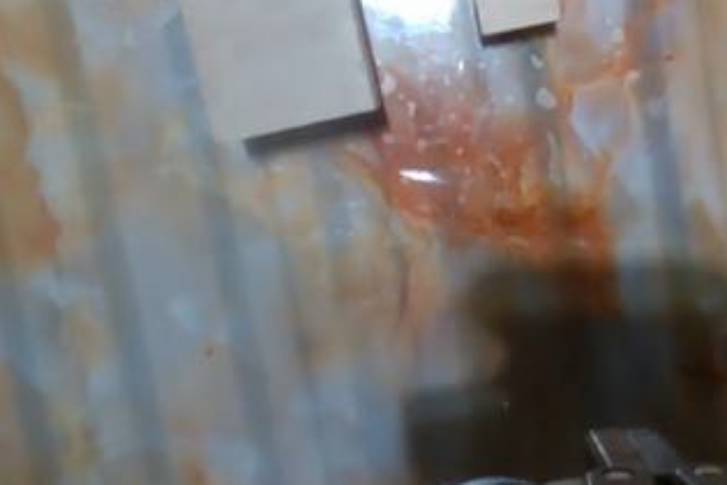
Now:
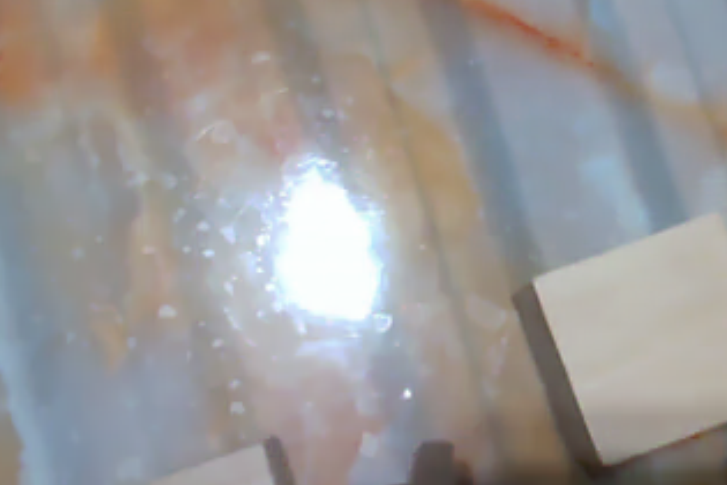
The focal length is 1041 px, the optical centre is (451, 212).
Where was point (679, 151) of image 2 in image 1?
out of view
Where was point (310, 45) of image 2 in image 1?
out of view
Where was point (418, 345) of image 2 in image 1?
out of view
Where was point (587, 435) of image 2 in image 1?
out of view
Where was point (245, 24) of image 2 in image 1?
out of view
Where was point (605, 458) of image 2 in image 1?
out of view
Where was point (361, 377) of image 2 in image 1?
out of view
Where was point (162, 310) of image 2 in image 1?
out of view
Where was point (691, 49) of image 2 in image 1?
out of view
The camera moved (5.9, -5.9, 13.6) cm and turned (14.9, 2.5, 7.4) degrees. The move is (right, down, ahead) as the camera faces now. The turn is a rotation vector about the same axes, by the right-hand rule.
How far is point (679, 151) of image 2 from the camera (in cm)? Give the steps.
Same point in image 1: out of view, so can't triangulate
Depth ≈ 30.9 cm
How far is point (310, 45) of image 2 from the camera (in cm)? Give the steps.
Same point in image 1: out of view, so can't triangulate
Depth ≈ 30.7 cm
